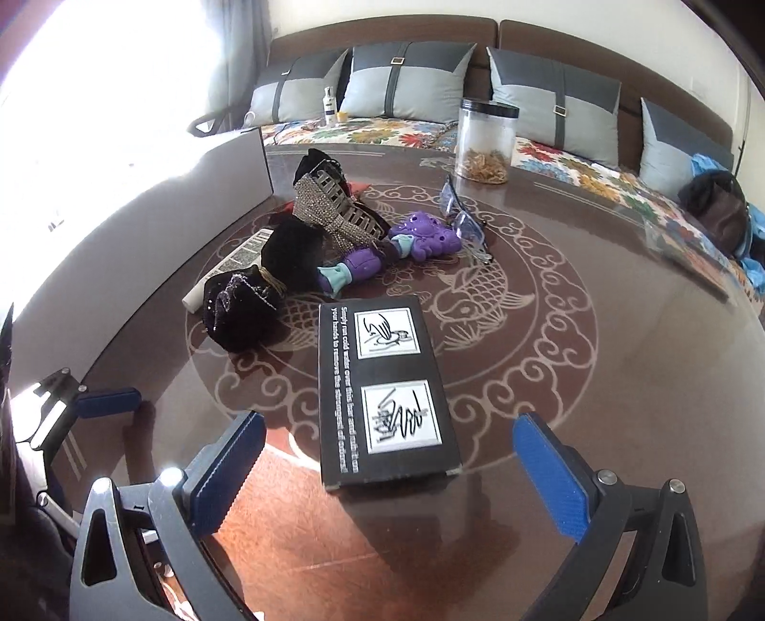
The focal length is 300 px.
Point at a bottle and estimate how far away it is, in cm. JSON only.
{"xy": [330, 104], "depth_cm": 86.6}
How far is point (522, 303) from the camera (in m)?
0.206
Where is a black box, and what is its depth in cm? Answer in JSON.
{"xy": [383, 408], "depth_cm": 12.1}
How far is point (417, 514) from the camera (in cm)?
11.9
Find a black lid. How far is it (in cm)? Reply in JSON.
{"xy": [495, 108], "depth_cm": 27.8}
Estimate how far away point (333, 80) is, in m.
1.028
